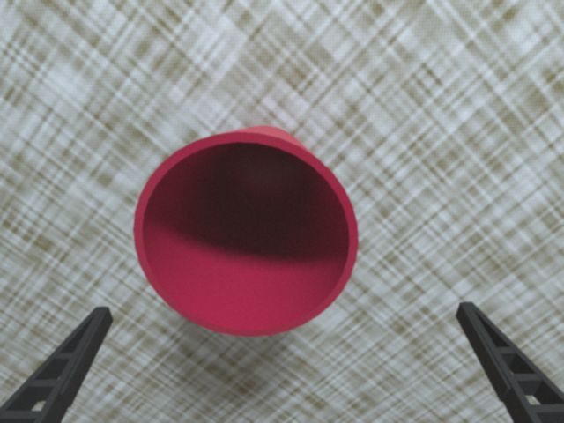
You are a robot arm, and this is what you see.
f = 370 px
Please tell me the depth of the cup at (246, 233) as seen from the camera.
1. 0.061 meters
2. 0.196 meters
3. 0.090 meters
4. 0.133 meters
2. 0.196 meters

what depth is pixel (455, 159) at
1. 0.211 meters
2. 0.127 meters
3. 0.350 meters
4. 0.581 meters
1. 0.211 meters

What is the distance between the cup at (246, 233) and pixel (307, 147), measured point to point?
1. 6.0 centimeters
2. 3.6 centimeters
1. 6.0 centimeters

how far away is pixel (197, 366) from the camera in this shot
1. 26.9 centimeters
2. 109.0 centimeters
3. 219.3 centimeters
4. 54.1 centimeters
1. 26.9 centimeters

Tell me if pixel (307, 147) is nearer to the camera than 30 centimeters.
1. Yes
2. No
1. Yes

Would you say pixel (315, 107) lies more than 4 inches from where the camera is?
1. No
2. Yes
2. Yes

